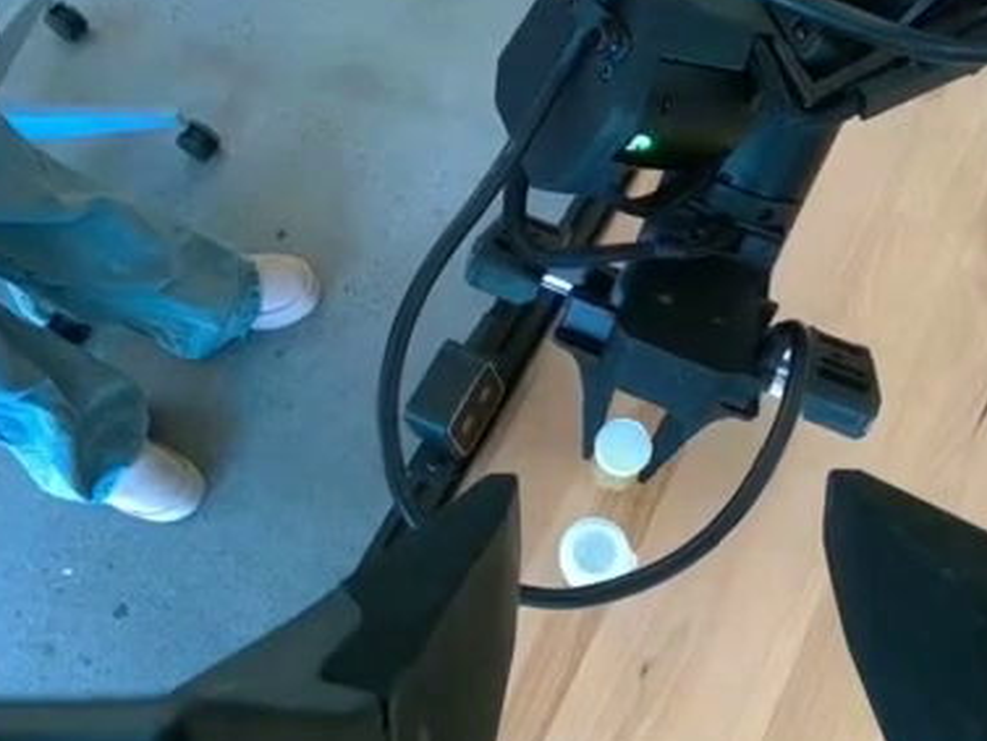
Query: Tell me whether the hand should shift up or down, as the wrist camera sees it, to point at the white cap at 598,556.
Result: Nudge it down.
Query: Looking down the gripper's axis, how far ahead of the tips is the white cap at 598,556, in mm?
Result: 225 mm in the pointing direction.
